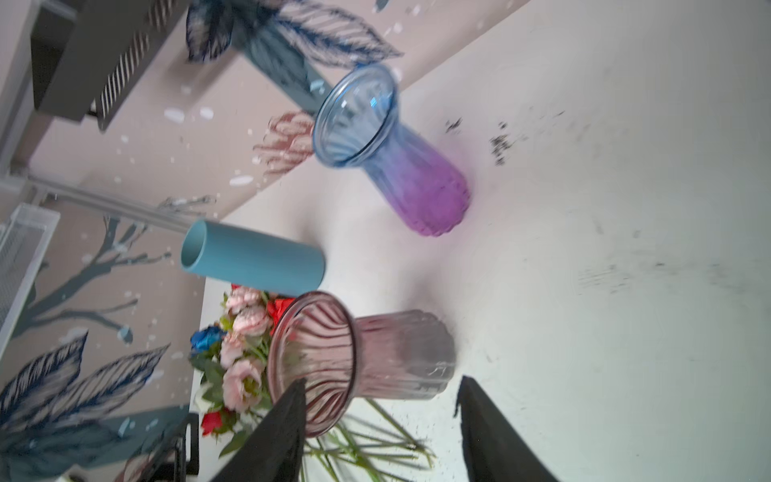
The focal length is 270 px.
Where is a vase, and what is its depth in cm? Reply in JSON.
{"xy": [413, 179], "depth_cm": 30.3}
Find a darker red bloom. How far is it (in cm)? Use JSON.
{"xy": [213, 419], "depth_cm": 50.8}
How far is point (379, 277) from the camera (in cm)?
45.2
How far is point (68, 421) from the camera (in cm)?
54.6
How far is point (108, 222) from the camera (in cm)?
69.7
